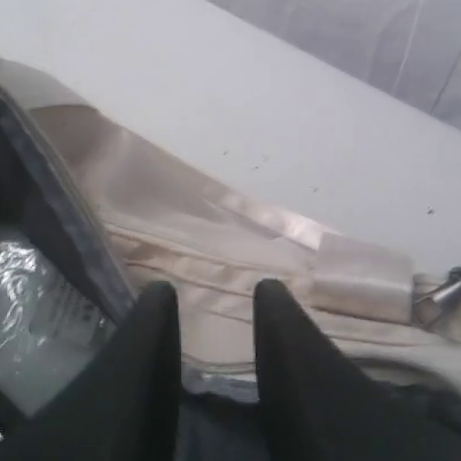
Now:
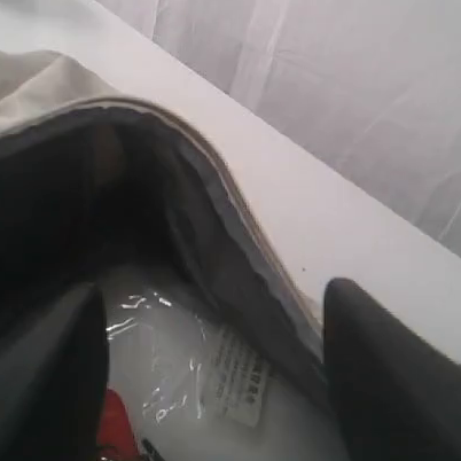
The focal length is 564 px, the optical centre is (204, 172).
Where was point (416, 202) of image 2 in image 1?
[365, 51]
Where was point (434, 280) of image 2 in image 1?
[373, 137]
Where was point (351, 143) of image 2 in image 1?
[291, 0]
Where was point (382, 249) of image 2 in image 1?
[317, 115]
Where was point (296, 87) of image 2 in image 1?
out of view
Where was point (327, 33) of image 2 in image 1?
out of view
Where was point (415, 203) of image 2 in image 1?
[365, 53]
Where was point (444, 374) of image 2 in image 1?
on the gripper
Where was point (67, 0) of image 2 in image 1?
out of view
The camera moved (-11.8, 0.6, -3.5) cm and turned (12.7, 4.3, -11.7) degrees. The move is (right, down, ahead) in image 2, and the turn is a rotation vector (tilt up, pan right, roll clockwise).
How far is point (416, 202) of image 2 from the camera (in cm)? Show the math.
Match in image 1: (365, 51)
Lens distortion: small
Without the rotation = (365, 51) rotated by (-12.7, -4.3, 11.7) degrees = (326, 208)
Shift in x = 326 - 416 = -90 px
Pixels from centre = 326 - 204 = 122 px
Depth = (focal length * move right - pixels from centre * move ahead) / shift = (564 * (-11.8) - 122 * (-3.5)) / (-90) = (-6655.2 - (-427)) / (-90) = -6228.2 / (-90) = 69.2 cm
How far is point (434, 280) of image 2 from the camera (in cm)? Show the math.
Match in image 1: (373, 137)
Lens distortion: small
Without the rotation = (373, 137) rotated by (-12.7, -4.3, 11.7) degrees = (321, 292)
Shift in x = 321 - 434 = -113 px
Pixels from centre = 321 - 204 = 117 px
Depth = (focal length * move right - pixels from centre * move ahead) / shift = (564 * (-11.8) - 117 * (-3.5)) / (-113) = (-6655.2 - (-409.5)) / (-113) = -6245.7 / (-113) = 55.3 cm
